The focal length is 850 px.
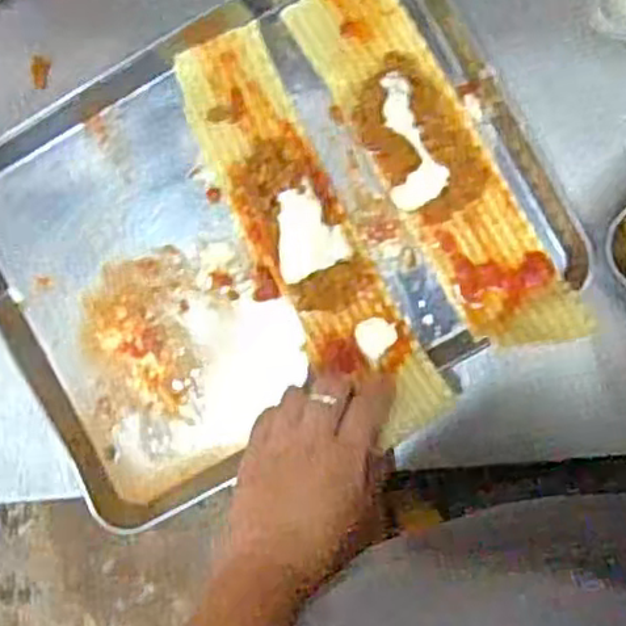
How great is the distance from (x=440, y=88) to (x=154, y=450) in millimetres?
338

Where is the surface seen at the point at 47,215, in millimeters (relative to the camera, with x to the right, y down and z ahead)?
(-203, -74, 646)

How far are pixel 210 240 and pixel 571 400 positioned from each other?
28.5 centimetres

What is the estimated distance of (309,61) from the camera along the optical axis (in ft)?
2.009

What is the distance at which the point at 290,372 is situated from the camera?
0.654 m

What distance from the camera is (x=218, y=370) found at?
0.645 metres

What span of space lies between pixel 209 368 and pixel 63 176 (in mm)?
184

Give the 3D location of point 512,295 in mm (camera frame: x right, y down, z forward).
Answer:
(141, -12, 605)

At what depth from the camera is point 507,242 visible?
1.979 feet

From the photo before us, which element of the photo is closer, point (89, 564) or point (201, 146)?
point (201, 146)

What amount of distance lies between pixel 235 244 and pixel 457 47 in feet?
0.704

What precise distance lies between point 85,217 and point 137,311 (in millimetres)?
88

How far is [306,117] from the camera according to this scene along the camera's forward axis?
0.614 m

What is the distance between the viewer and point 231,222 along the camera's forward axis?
0.628m

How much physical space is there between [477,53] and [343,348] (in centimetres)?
23.3

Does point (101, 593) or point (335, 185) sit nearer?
point (335, 185)

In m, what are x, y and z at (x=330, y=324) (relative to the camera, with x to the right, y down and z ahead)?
(0.012, 0.009, 0.619)

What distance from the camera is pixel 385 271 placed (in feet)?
2.024

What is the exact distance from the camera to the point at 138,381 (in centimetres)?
63.8

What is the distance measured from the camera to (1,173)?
25.06 inches

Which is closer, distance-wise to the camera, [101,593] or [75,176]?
[75,176]
